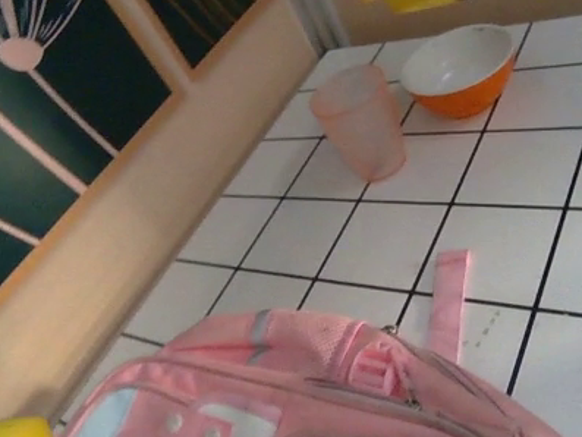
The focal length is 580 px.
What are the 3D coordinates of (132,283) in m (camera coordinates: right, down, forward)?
(-0.177, 0.074, 0.662)

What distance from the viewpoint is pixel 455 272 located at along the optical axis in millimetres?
460

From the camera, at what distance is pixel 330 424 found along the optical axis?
0.352 metres

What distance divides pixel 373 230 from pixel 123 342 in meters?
0.278

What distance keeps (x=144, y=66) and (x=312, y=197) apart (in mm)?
243

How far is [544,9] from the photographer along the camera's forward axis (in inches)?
27.26

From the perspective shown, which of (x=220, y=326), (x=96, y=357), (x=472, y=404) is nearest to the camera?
(x=472, y=404)

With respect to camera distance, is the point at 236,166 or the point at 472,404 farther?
the point at 236,166

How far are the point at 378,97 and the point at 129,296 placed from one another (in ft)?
1.154

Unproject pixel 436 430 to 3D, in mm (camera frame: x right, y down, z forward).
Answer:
(81, 118, 313)

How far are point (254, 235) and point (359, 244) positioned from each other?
13.4 cm

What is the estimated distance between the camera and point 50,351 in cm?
59.2

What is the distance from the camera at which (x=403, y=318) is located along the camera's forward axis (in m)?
0.454

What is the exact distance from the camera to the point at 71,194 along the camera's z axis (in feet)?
1.996

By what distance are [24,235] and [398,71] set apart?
46.2 cm

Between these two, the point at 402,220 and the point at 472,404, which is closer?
the point at 472,404

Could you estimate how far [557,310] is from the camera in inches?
15.54

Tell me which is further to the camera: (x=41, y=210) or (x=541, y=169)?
(x=41, y=210)

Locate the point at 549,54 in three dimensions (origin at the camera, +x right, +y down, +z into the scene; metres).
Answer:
(0.275, -0.174, 0.604)

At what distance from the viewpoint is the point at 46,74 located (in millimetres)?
587

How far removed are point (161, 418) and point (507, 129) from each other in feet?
1.322

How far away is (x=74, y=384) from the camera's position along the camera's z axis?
609mm

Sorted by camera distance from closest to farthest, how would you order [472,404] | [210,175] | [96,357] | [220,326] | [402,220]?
[472,404] < [220,326] < [402,220] < [96,357] < [210,175]
